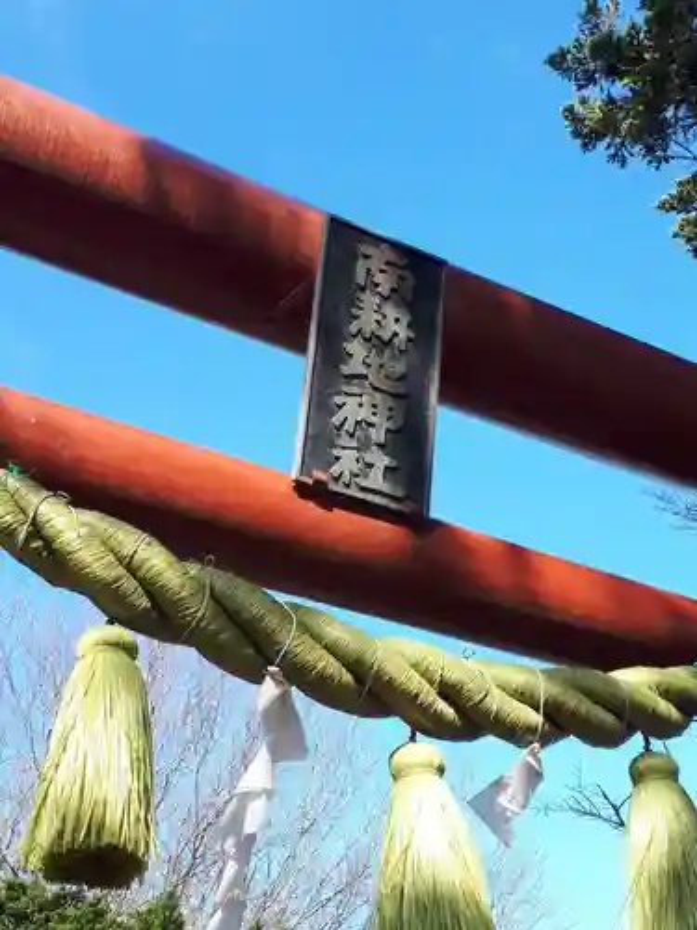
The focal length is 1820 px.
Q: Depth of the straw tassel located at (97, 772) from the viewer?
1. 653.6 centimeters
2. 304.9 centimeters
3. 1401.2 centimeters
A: 2
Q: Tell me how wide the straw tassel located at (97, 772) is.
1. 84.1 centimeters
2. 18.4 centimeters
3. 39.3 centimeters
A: 2
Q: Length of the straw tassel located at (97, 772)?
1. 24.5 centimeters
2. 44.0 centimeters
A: 2
